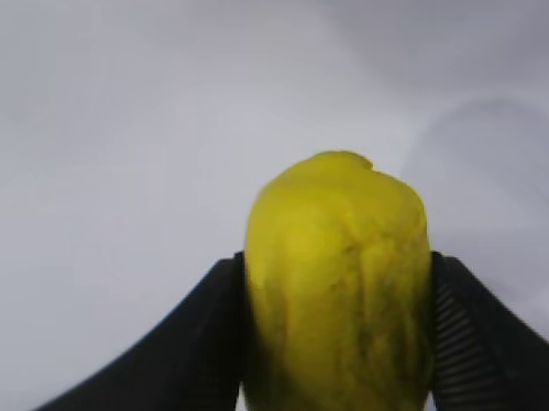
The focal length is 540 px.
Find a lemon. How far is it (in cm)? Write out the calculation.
Location: (336, 384)
Edges: (251, 306), (431, 306)
Apparent size = 431 - 251 = 180 px
Physical size ≈ 3.5 cm
Distance = focal length × physical size / apparent size = 540 × 3.5 / 180 = 10.5 cm
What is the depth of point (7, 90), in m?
0.190
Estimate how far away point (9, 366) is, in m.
0.197
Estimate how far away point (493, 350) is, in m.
0.080
